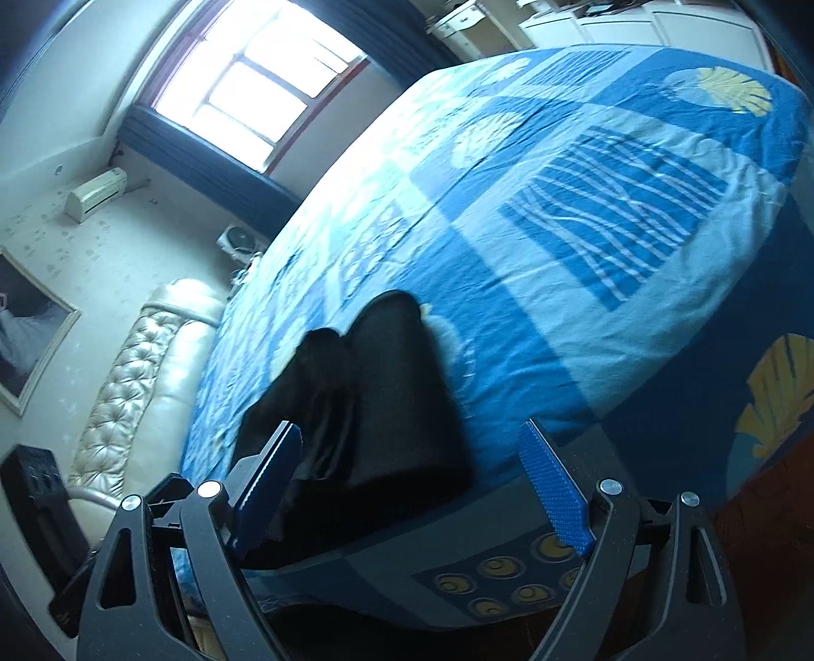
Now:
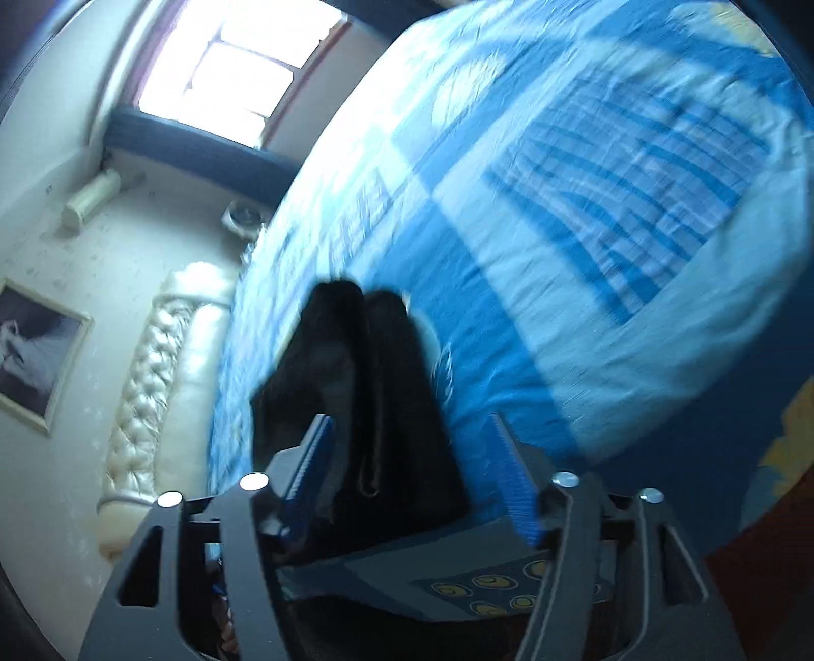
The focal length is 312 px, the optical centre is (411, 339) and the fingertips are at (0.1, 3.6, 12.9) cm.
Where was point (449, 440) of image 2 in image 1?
[467, 414]
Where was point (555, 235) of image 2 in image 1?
[561, 252]
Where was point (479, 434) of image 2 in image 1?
[498, 404]
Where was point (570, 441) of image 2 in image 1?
[579, 397]
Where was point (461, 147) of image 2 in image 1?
[480, 187]
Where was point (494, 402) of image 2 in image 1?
[513, 376]
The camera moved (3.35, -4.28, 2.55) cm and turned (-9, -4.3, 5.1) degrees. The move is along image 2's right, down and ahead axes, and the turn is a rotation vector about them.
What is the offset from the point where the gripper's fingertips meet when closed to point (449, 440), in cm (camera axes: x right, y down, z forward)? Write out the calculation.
In image 1: (467, 414)
Lens distortion: small
With the camera's turn undone = (467, 414) rotated by (9, 4.3, -5.1) degrees = (494, 358)
Disparity in y = 358 - 440 = -82 px
Pixels from centre = 358 - 339 = 19 px
Depth = (focal length × move down - pixels from centre × move ahead) / disparity = (312 × (-4.28) - 19 × 2.55) / (-82) = (-1335.36 - 48.45) / (-82) = -1383.81 / (-82) = 16.9 cm
Right of the camera ≈ 2.2 cm
Down from the camera ≈ 5.7 cm
Offset = (right, down, depth) - fingertips = (2.2, 5.7, 16.9) - (0.1, 3.6, 12.9) = (2.1, 2.1, 4.0) cm
If I closed now, would that point be between the fingertips? no
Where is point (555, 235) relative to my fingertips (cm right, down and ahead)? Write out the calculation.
In image 1: (561, 252)
Lens distortion: too large to triangulate
Depth by eye ≈ 14.6 cm
Right of the camera ≈ 7.7 cm
Down from the camera ≈ -5.5 cm
Offset = (right, down, depth) - fingertips = (7.7, -5.5, 14.6) - (0.1, 3.6, 12.9) = (7.6, -9.1, 1.7) cm
If I closed now, would that point be between the fingertips? no
